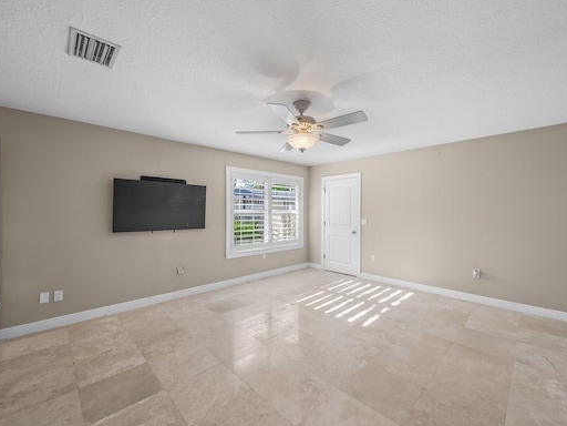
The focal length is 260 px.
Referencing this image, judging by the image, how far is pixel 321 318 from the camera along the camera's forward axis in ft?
10.8

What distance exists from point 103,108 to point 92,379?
8.70 ft

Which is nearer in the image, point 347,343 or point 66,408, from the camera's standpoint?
point 66,408

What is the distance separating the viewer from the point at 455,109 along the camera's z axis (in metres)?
2.75

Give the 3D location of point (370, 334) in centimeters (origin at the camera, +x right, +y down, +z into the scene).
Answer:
(99, 136, 286)

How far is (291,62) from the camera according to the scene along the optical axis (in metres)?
1.95

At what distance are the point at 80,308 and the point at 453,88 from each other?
4846 mm

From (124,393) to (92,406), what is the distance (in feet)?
0.63

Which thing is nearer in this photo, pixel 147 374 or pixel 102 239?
pixel 147 374

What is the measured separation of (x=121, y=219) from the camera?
3.61 metres

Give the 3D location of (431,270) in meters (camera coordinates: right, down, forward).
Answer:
(2.53, 0.97, 4.28)

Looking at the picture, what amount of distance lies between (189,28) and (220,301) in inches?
136

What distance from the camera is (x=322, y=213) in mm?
5994

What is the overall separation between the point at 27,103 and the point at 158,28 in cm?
225

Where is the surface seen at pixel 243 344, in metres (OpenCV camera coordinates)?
(-0.41, 1.36, 2.72)

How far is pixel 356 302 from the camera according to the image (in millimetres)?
3902

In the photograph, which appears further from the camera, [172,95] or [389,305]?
[389,305]

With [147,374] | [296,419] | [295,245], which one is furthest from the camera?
[295,245]

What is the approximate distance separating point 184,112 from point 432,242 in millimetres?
4227

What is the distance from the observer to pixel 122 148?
3672mm

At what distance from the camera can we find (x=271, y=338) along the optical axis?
2821mm

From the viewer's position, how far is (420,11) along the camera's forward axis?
56.5 inches

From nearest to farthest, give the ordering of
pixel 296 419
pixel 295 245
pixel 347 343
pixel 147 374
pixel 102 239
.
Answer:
pixel 296 419, pixel 147 374, pixel 347 343, pixel 102 239, pixel 295 245
